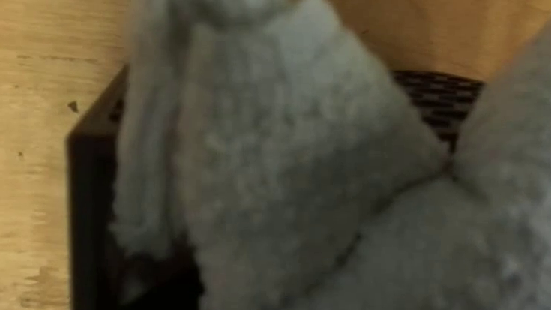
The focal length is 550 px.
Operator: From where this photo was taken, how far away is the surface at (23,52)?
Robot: 20.8cm
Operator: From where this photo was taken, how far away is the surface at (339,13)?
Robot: 22.7cm
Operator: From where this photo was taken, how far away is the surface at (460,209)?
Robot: 7.2cm
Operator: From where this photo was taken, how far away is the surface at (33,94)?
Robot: 21.3cm
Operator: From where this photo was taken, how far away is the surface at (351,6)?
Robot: 22.7cm
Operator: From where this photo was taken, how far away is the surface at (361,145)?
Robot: 7.7cm
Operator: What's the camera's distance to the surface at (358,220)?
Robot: 7.9cm
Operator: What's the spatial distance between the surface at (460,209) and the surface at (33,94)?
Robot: 18.6cm
